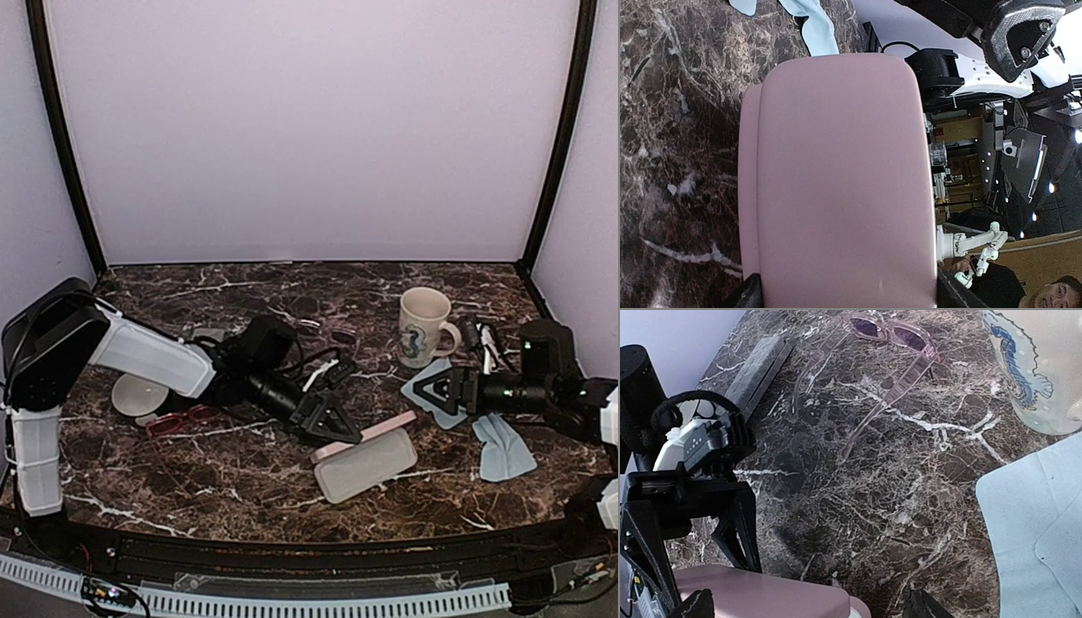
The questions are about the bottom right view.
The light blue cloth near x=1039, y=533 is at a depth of 15 cm.
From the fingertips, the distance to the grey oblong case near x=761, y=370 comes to 40 cm.
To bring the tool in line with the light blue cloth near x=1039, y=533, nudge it right.
